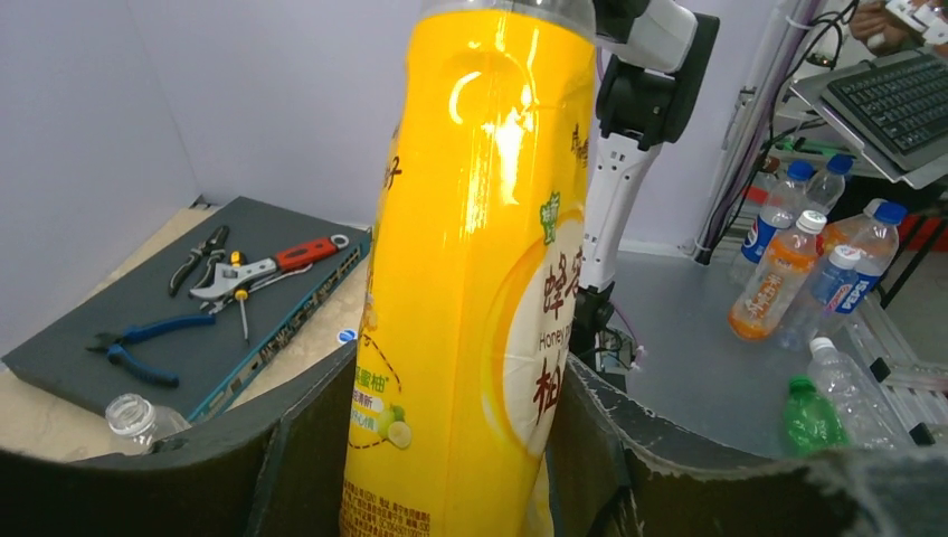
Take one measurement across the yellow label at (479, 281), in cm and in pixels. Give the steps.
Real span ≈ 4.4 cm
Endpoints: (370, 265), (574, 295)
Span in the image = √((574 - 370)² + (295 - 265)²) = 206 px
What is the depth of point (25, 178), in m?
0.661
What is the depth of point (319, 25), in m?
0.777
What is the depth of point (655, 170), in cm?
86.3
